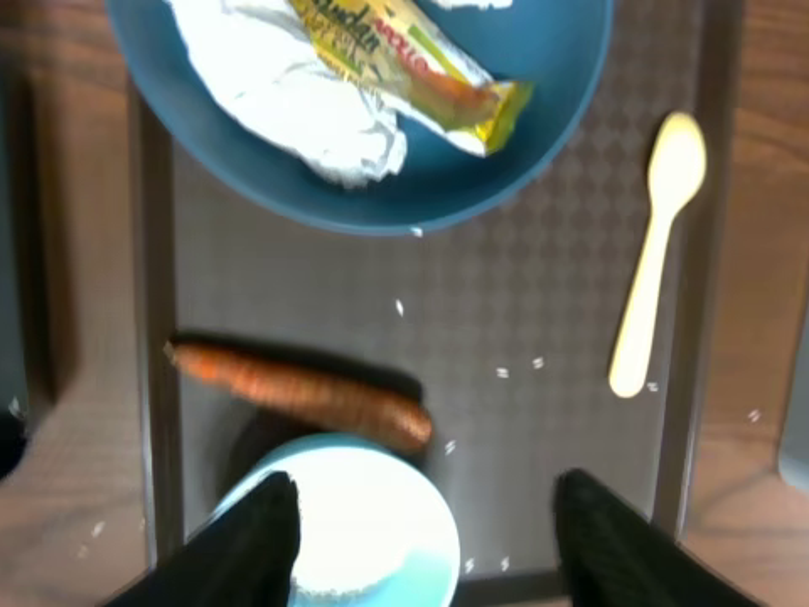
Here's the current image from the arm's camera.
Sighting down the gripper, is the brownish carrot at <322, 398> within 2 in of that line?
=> No
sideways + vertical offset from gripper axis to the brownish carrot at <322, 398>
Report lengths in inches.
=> It's 1.8 in left and 3.2 in down in the gripper's frame.
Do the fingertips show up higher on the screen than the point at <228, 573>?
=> Yes.
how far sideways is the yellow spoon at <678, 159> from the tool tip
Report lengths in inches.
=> Approximately 5.5 in right.
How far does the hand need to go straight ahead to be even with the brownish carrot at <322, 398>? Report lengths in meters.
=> It's 0.142 m.
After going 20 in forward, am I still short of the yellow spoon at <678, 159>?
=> No
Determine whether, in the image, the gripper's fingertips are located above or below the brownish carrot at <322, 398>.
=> In the image, the gripper's fingertips are below the brownish carrot at <322, 398>.
